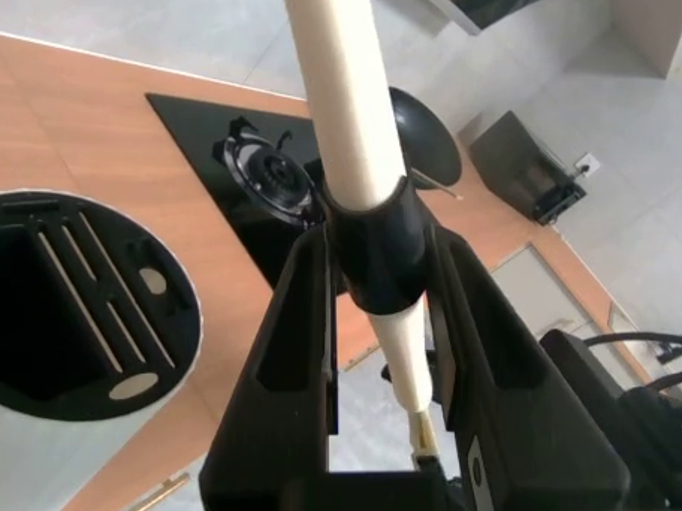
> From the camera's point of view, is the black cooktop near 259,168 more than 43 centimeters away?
Yes.
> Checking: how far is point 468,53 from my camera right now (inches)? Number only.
53.3
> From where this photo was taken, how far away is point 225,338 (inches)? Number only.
22.6
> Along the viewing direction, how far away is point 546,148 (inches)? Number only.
71.7
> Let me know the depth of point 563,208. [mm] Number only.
1816
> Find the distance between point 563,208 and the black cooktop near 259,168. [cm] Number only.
144.9
